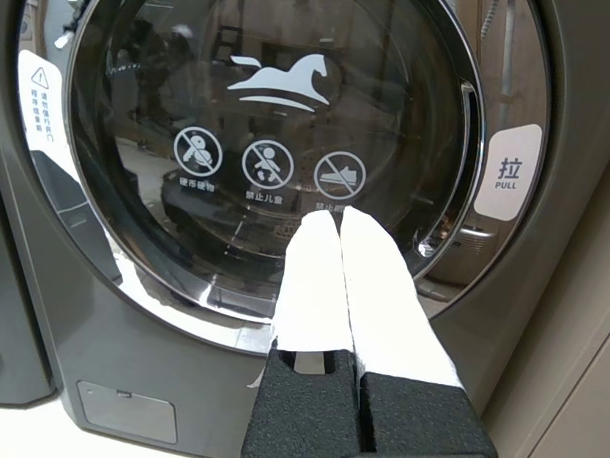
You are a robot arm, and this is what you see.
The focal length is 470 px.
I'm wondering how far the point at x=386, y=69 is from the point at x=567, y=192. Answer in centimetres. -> 22.6
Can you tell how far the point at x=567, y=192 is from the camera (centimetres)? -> 48.5
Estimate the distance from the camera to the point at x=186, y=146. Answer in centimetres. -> 49.8
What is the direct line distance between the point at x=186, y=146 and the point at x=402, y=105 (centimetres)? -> 22.3
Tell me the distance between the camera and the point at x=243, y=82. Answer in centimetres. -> 46.0
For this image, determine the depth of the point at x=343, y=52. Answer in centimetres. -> 44.0
